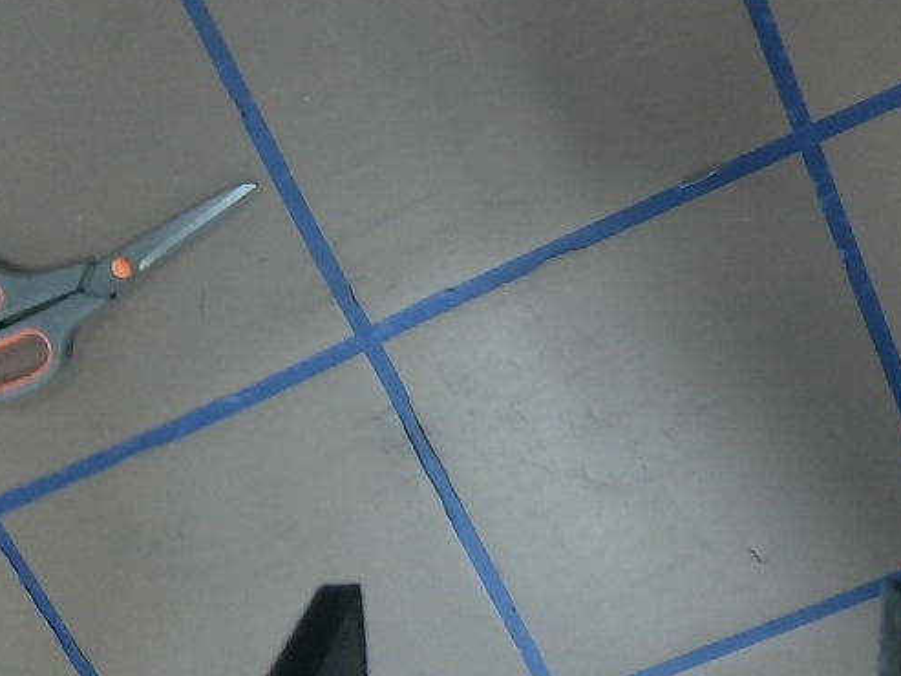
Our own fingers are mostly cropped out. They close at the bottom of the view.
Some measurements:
[request] Looking down the gripper's axis, how far ahead of the tips is the scissors (mm)?
[reply] 278
[request] sideways move needed to align with the scissors (mm)? Positive means right.
[reply] -284
